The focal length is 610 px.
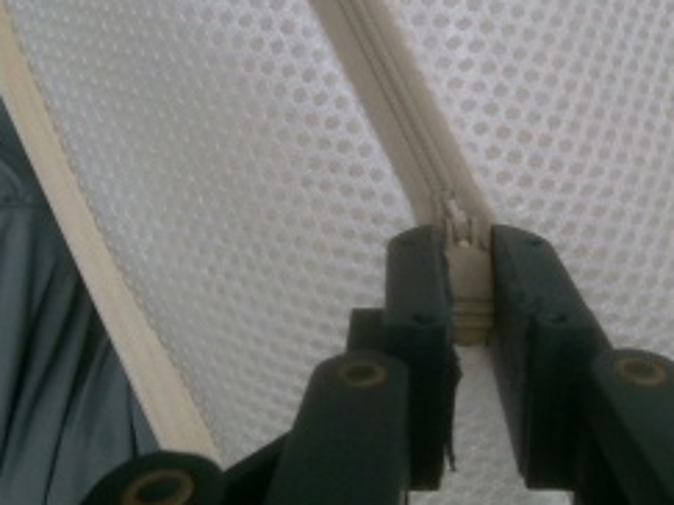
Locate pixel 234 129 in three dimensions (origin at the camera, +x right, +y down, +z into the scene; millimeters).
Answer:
(-18, -22, 111)

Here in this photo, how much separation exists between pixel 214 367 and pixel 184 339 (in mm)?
11

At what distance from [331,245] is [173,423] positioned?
9.9 cm

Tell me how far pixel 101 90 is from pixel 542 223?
0.095m

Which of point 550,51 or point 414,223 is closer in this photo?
point 414,223

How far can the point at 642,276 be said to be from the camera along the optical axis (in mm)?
112

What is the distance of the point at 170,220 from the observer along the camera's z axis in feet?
0.418

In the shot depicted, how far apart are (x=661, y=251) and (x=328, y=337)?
0.068m

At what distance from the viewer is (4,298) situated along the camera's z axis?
23.9 cm

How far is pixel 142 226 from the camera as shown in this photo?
13.4cm

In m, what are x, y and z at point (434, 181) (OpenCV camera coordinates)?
(0.017, -0.012, 0.103)

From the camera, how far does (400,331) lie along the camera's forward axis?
74mm

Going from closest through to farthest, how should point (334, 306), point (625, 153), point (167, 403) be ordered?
point (334, 306) < point (625, 153) < point (167, 403)

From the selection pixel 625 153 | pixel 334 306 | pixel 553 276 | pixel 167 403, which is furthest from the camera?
pixel 167 403

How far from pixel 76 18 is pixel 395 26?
0.227 ft

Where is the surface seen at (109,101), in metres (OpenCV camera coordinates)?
(-0.047, -0.032, 0.130)

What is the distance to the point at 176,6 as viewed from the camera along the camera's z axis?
11.5 centimetres

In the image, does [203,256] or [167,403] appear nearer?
[203,256]

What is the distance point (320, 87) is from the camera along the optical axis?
10.1 centimetres

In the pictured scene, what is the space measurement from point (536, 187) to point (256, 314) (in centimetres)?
5.9

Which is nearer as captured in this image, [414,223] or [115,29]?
[414,223]

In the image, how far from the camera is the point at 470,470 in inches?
4.17

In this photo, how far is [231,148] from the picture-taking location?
0.113m
